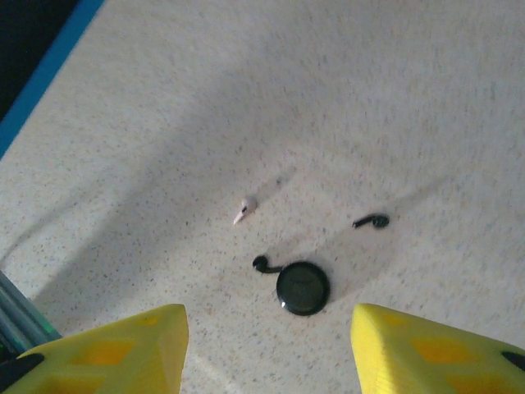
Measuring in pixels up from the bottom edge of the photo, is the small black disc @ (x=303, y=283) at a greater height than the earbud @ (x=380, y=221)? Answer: no
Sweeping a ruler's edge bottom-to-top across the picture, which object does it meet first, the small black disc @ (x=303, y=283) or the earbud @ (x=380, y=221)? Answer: the small black disc
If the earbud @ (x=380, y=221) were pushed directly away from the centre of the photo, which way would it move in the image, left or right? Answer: right
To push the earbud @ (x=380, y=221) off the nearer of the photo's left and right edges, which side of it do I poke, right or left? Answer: left
